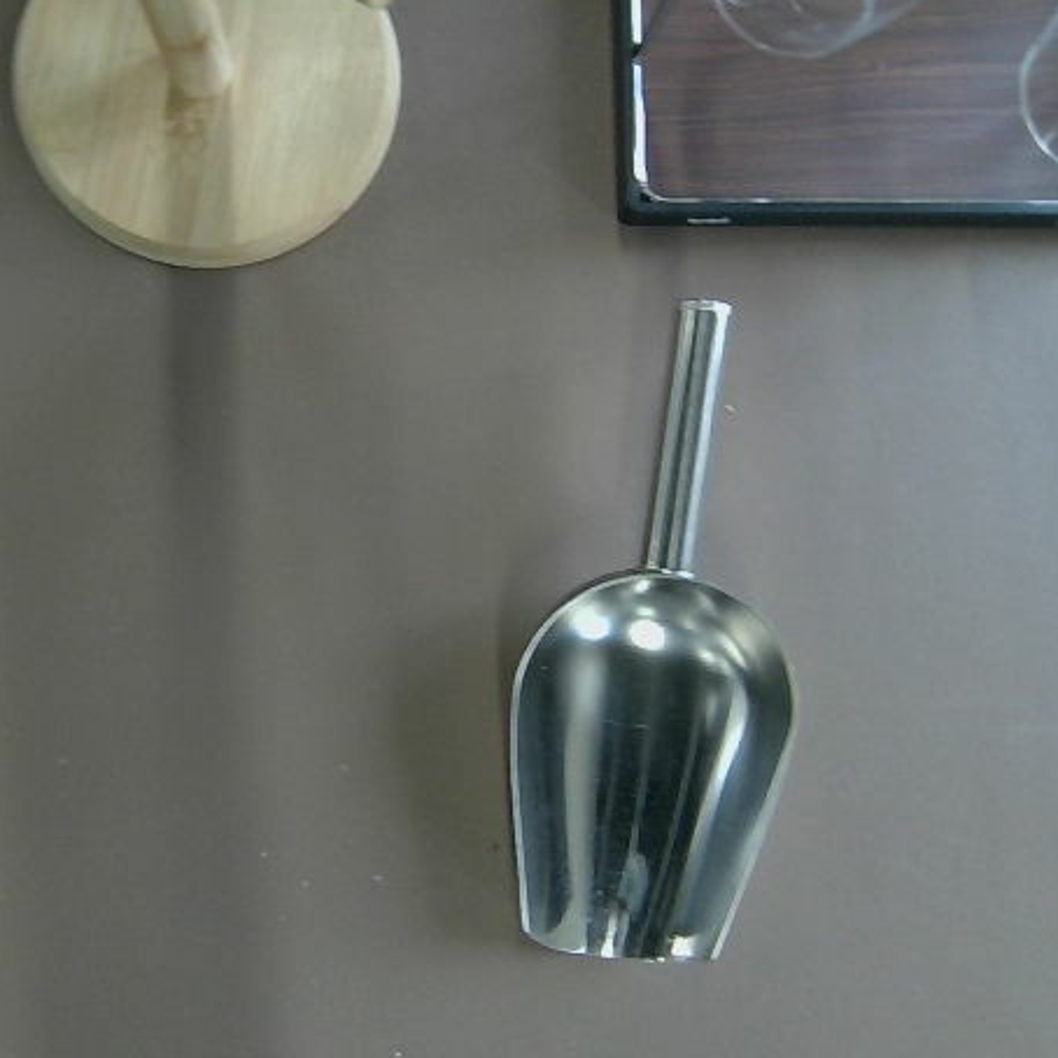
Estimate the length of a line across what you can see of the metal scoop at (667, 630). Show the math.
Actual size ≈ 7.7 cm
Edge pixels: (539, 630), (770, 630)
Apparent size = 770 − 539 = 231 px
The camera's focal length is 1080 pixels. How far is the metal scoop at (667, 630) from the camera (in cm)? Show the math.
Distance from the camera = focal length × actual size / apparent size = 1080 × 7.7 / 231 = 36.0 cm
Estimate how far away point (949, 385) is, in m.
0.420
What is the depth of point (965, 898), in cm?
40.4
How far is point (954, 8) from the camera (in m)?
0.423
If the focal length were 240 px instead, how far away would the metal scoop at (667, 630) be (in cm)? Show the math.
Distance from the camera = focal length × actual size / apparent size = 240 × 7.7 / 231 = 8.0 cm
